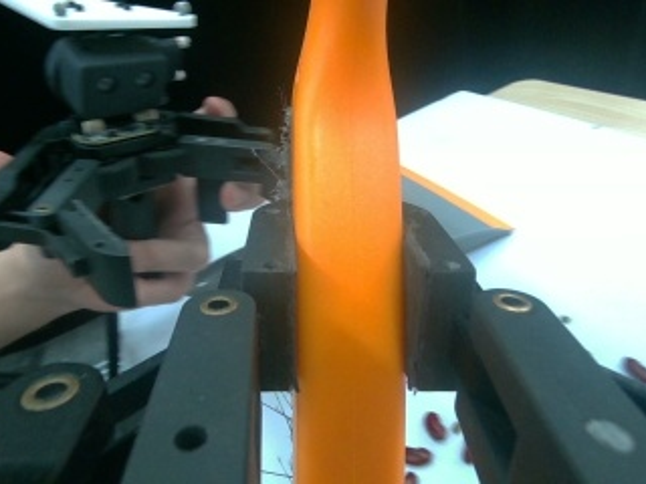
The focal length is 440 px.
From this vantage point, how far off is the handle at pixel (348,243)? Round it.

Estimated at 3 in.

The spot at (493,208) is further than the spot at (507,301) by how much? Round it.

Something like 12 in.

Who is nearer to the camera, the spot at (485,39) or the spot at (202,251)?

The spot at (202,251), I think.

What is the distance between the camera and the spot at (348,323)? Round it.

It's roughly 3 in from the lens.

